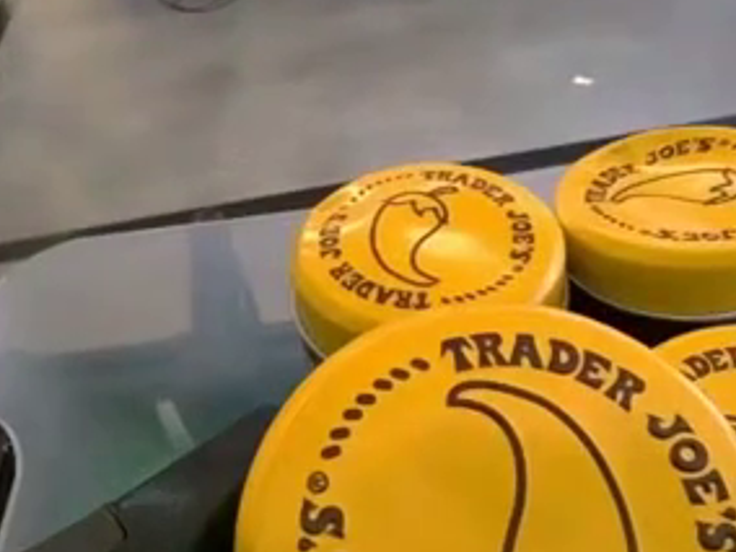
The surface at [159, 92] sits 2101 mm from the camera.
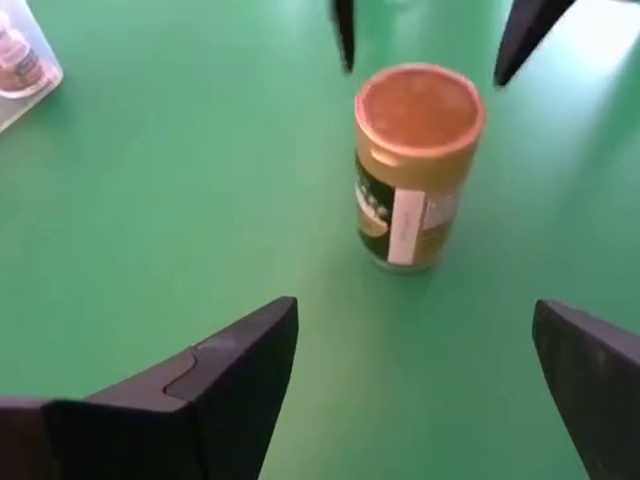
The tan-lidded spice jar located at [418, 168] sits 186 mm from the camera.
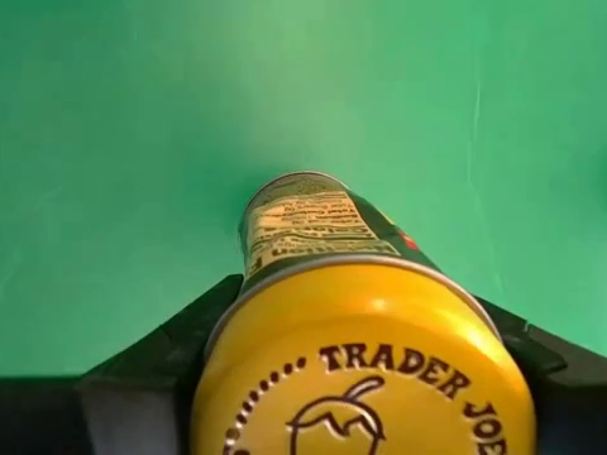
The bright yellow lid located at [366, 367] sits 58 mm from the camera.
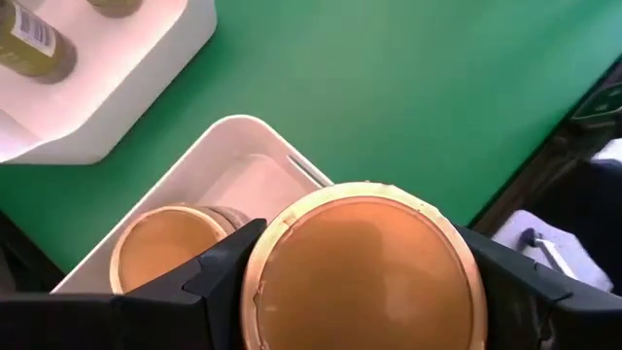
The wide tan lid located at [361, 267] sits 74 mm from the camera.
